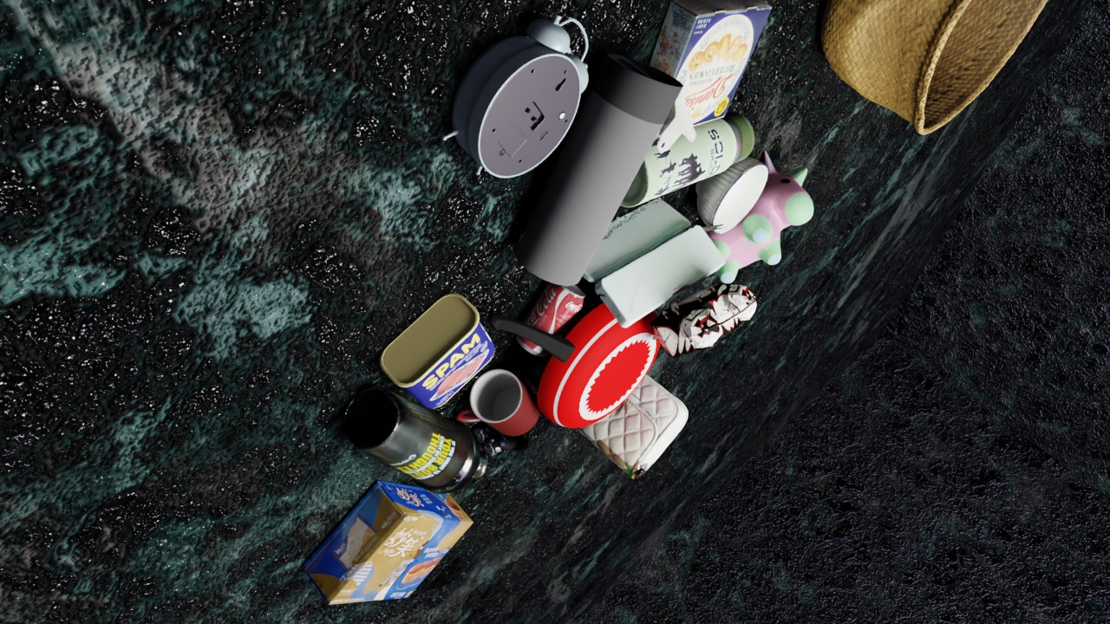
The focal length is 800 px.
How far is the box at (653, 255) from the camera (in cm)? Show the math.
Edges: (596, 291), (700, 226)
Actual span across the line of sight ~ 15.7 cm
Apparent span = sqrt((700 - 596)**2 + (291 - 226)**2) = 123 px
Distance from the camera = focal length * actual span / apparent span = 800 * 15.7 / 123 = 102.1 cm
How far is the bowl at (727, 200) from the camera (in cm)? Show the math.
Edges: (697, 211), (768, 174)
Actual span across the line of sight ~ 11.6 cm
Apparent span = sqrt((768 - 697)**2 + (211 - 174)**2) = 80 px
Distance from the camera = focal length * actual span / apparent span = 800 * 11.6 / 80 = 116.0 cm
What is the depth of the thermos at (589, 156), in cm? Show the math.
Edges: (646, 65), (535, 276)
Actual span across the line of sight ~ 25.3 cm
Apparent span = sqrt((646 - 535)**2 + (276 - 65)**2) = 238 px
Distance from the camera = focal length * actual span / apparent span = 800 * 25.3 / 238 = 85.0 cm
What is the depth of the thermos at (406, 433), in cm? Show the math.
Edges: (345, 410), (483, 474)
Actual span across the line of sight ~ 18.2 cm
Apparent span = sqrt((483 - 345)**2 + (474 - 410)**2) = 152 px
Distance from the camera = focal length * actual span / apparent span = 800 * 18.2 / 152 = 95.8 cm
